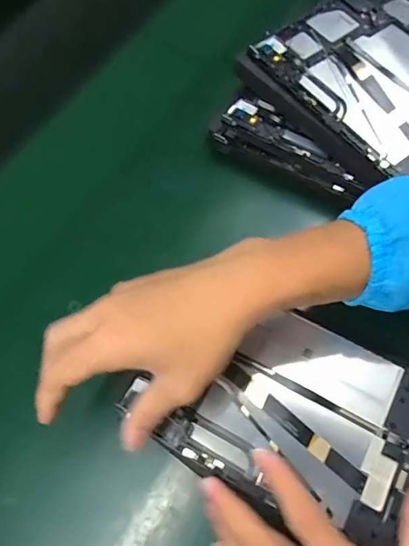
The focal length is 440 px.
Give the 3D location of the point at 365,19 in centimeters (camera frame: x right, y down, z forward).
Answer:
(17.0, -26.9, 45.5)

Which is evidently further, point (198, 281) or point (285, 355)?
point (285, 355)

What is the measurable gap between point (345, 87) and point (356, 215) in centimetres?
18.4

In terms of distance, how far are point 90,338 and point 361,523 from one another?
0.777 feet

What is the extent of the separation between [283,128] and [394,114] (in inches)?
4.16

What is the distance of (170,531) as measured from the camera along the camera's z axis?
0.361 metres

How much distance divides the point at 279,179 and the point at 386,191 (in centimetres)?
16.3

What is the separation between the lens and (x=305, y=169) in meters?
0.444

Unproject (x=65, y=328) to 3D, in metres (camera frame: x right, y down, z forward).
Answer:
(-0.096, 0.038, 0.310)

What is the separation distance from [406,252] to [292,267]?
0.077 m

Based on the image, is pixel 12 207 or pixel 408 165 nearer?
pixel 408 165

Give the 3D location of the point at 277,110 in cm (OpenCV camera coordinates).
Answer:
(7.6, -16.9, 45.1)

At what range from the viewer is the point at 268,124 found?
45.1cm

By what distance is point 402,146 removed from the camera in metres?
0.395

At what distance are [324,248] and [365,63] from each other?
0.252 metres

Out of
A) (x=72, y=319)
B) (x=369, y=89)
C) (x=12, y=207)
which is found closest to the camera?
(x=72, y=319)

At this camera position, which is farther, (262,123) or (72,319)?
(262,123)

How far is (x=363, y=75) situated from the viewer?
1.410 ft

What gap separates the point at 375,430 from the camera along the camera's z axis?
355mm

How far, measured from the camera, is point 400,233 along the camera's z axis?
288 millimetres

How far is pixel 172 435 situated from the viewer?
365 mm

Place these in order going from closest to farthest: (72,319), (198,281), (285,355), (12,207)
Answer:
(198,281)
(72,319)
(285,355)
(12,207)

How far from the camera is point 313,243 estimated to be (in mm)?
301
